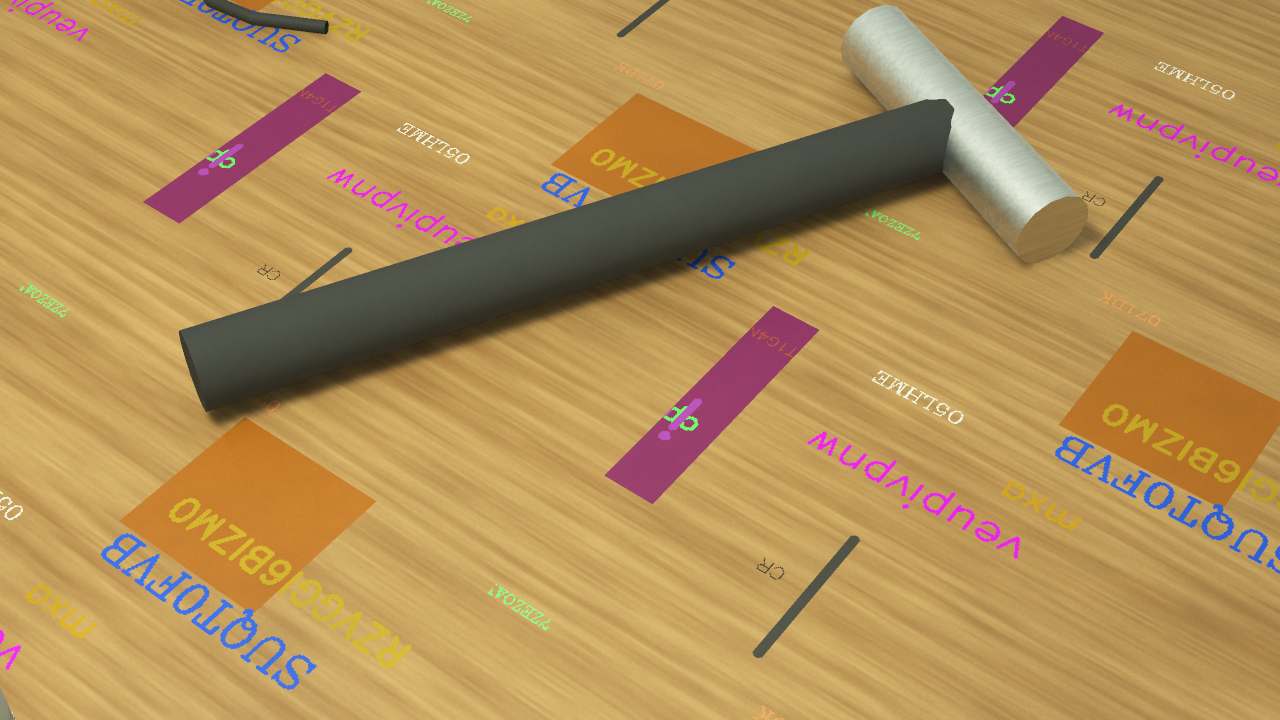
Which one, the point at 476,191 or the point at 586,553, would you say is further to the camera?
the point at 476,191

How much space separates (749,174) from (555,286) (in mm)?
72

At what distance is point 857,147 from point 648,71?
0.326ft

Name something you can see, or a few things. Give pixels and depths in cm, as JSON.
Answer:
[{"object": "hammer", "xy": [664, 224], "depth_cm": 55.8}]

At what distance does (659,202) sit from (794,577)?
0.13 metres

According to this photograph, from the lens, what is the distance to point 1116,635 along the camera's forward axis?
0.48 meters

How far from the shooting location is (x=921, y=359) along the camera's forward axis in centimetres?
54.9

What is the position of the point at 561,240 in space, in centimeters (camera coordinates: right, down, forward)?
(-2.4, -3.6, 54.8)

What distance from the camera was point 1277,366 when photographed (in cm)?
54.9

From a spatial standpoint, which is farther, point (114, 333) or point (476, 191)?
point (476, 191)

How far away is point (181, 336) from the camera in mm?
522

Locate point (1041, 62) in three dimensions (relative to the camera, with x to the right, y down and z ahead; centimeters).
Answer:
(14.4, -10.7, 65.1)

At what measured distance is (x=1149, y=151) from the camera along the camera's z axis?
0.62 meters

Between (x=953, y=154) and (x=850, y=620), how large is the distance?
0.581 ft

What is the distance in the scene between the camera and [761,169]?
57.0 cm

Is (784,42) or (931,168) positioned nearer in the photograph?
(931,168)

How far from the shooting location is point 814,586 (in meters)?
0.49

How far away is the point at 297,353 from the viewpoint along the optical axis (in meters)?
0.52
